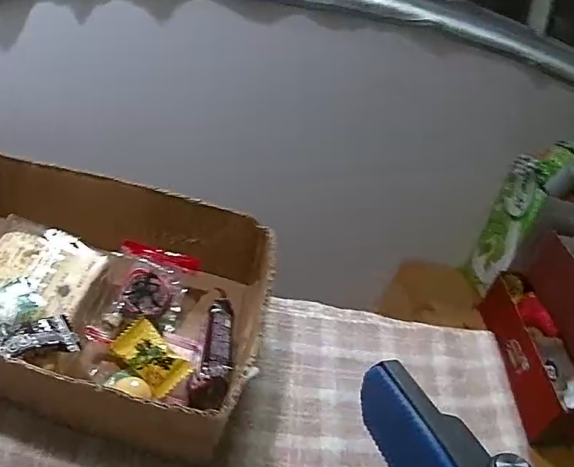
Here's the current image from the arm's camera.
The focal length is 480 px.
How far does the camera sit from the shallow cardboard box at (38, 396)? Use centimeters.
21.7 cm
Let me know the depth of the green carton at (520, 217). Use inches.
30.7 in
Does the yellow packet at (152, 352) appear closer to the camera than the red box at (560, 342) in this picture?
yes
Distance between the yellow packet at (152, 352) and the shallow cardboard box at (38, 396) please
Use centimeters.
7.1 cm
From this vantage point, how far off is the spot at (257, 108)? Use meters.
0.717 m
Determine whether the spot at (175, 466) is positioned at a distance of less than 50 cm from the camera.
yes
